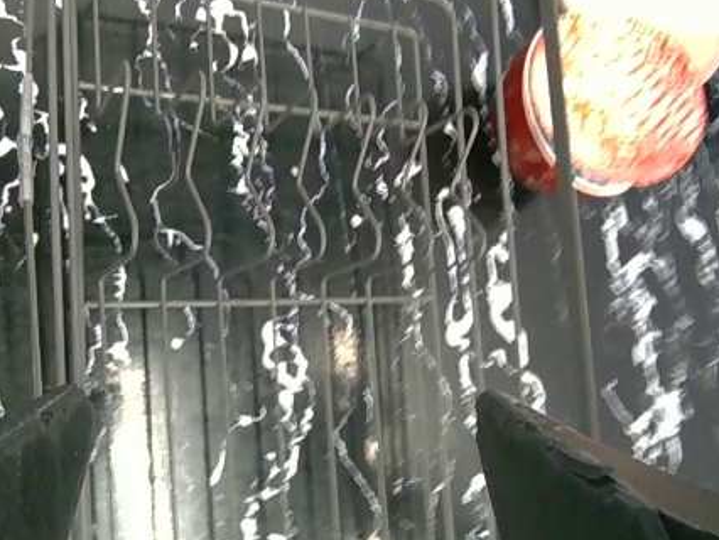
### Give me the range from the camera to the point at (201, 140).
~37.1 cm

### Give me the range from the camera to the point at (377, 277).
~41.5 cm

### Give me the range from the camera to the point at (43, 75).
~33.2 cm

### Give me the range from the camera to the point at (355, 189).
~41.5 cm

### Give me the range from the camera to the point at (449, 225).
~45.0 cm

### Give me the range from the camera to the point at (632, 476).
~9.6 cm

